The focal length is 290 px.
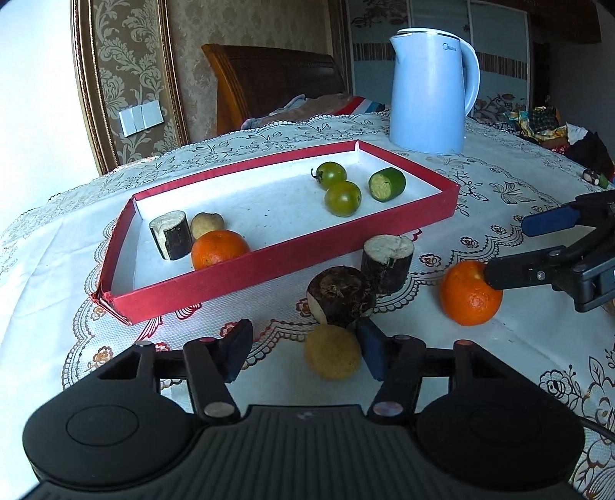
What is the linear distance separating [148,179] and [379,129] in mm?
497

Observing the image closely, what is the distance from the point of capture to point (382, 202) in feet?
0.950

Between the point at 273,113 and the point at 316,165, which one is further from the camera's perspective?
the point at 273,113

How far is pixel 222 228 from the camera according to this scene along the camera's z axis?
25.2 centimetres

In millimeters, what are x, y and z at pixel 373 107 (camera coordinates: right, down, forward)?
(488, -1067, 1844)

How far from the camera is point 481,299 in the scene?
143 millimetres

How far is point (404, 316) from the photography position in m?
0.172

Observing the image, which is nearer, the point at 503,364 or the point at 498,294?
the point at 503,364

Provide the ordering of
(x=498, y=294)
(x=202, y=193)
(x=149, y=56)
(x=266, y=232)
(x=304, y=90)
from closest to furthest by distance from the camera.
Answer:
(x=498, y=294), (x=266, y=232), (x=202, y=193), (x=149, y=56), (x=304, y=90)

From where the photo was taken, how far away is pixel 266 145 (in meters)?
0.525

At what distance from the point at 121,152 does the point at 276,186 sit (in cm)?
71.6

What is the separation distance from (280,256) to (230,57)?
1.282m

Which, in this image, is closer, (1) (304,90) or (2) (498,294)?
(2) (498,294)

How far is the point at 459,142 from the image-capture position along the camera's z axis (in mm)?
444

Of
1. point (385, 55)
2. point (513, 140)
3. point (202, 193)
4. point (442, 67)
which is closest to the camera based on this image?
point (202, 193)

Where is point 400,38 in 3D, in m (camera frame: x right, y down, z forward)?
(0.157, -0.362, 0.358)

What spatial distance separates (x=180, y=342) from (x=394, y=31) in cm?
393.4

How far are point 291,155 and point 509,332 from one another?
1.025 ft

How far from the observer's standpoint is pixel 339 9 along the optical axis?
228.5cm

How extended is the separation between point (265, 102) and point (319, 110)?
0.287 meters

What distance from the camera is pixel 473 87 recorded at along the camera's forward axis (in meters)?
0.438

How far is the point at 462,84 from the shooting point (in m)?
0.394

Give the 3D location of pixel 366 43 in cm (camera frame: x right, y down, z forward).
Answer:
(76.2, -270.0, 287.6)
